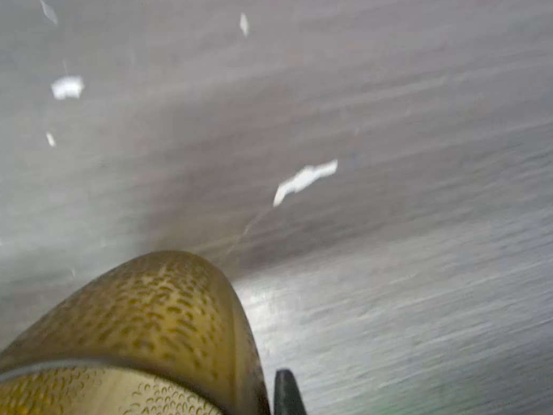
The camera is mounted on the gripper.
**Question:** I need the actual distance from the spot at pixel [35, 251] to the spot at pixel [462, 136], not the on-screen one. [centimeters]
**Answer:** 20.3 cm.

**Question:** How far away does the spot at pixel [462, 136] sit from the point where this was shot? [centimeters]
**Answer:** 17.3 cm.

**Question:** For this image, is the camera closer to the spot at pixel [225, 58] or not, when compared with the spot at pixel [463, 325]? Yes or no?
**Answer:** Yes.

**Question:** How far is the spot at pixel [118, 132] to the spot at pixel [463, 325]? [centimeters]
**Answer:** 18.8 cm.

**Question:** Is the spot at pixel [498, 309] or is the spot at pixel [35, 251] the farther one from the camera?
**Answer:** The spot at pixel [498, 309].

**Question:** How far into the scene is the spot at pixel [383, 49], counting from the camera? [centimeters]
**Answer:** 16.2 cm.

**Question:** What's the depth to the spot at pixel [118, 132]? [centimeters]
**Answer:** 15.2 cm.

